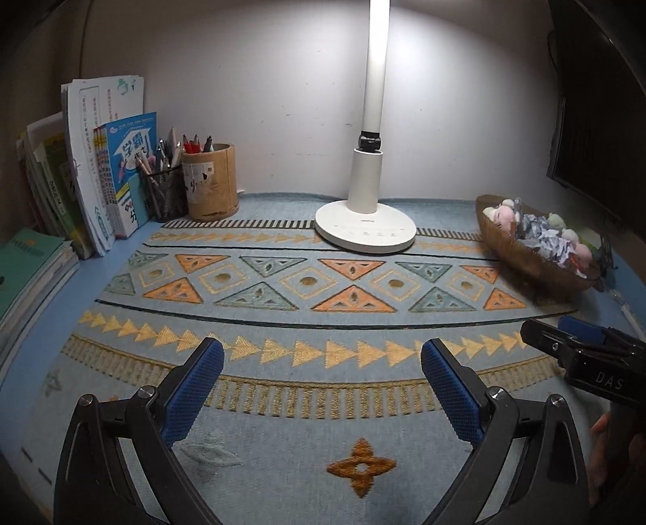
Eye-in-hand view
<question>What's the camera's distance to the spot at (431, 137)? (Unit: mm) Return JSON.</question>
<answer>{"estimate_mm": 375}</answer>
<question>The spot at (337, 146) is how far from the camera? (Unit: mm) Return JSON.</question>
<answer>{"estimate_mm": 399}</answer>
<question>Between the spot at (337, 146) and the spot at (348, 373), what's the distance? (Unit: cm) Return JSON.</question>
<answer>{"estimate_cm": 36.9}</answer>
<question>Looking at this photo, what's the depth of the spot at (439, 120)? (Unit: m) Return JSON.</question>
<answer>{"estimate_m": 0.353}</answer>
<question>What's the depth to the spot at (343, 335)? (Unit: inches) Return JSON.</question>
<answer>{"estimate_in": 8.5}</answer>
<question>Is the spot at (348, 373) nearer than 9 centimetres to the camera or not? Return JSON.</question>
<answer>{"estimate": false}</answer>
